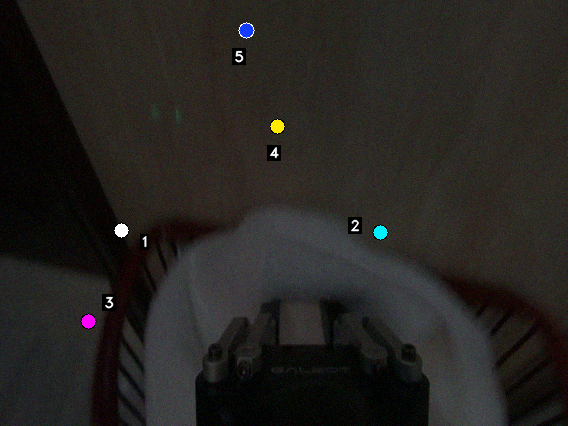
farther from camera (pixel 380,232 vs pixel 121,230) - Pixel 121,230.
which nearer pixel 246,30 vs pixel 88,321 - Pixel 246,30.
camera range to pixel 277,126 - 0.22 m.
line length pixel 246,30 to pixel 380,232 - 0.17 m.
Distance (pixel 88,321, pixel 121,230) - 0.44 m.
